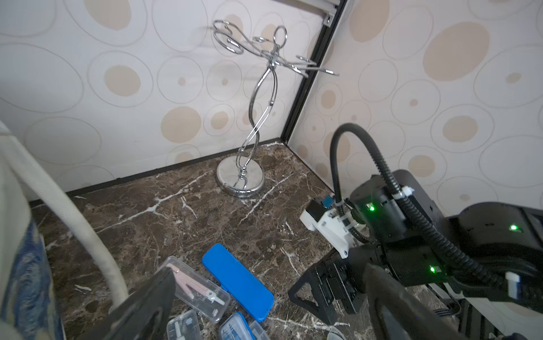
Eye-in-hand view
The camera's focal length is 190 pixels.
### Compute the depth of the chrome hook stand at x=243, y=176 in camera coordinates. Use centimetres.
around 55 centimetres

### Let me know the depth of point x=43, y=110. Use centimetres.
around 32 centimetres

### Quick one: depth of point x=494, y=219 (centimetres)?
around 18 centimetres

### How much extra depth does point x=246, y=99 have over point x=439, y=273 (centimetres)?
around 39 centimetres

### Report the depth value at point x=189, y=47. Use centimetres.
around 40 centimetres

